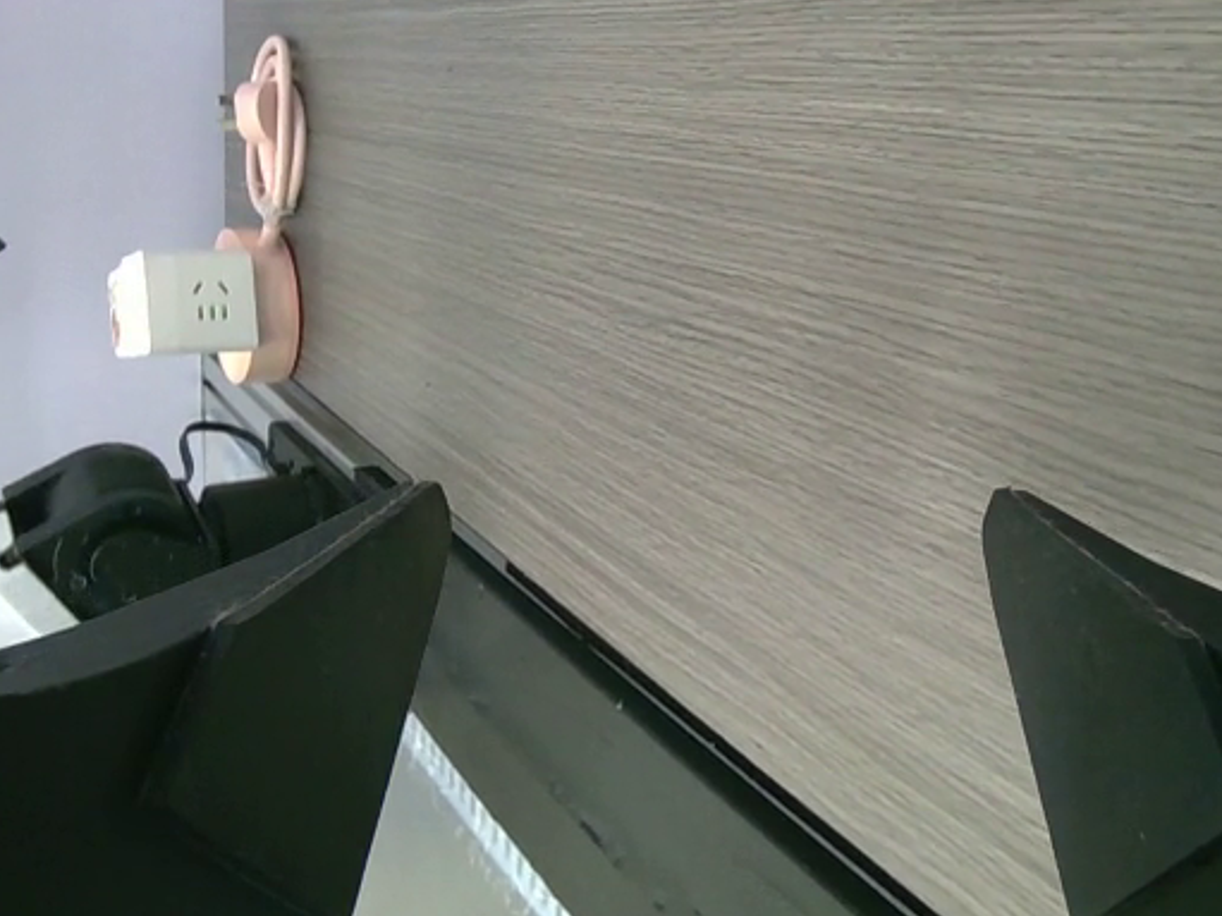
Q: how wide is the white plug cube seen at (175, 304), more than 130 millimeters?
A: nope
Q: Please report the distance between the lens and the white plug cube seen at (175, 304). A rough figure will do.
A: 537 millimeters
